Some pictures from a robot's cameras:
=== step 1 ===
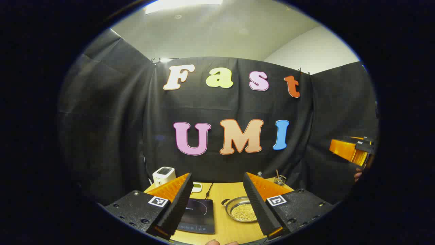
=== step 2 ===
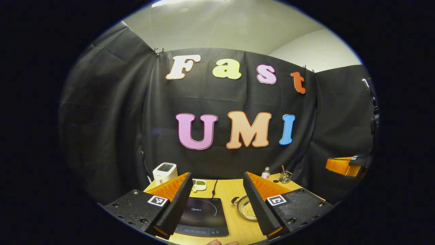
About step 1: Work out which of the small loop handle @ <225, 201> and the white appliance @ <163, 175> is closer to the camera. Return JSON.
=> {"value": "small loop handle"}
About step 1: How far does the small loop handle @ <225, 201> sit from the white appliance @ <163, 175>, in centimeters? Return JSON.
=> {"value_cm": 43.4}
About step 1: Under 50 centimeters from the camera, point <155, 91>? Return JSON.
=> {"value": false}
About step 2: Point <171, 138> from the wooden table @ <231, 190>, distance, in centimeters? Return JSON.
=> {"value_cm": 59.2}
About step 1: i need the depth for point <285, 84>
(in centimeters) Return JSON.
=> {"value_cm": 79.6}
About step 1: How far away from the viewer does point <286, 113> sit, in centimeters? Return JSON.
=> {"value_cm": 79.1}
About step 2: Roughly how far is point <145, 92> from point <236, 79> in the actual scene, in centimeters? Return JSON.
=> {"value_cm": 73.4}
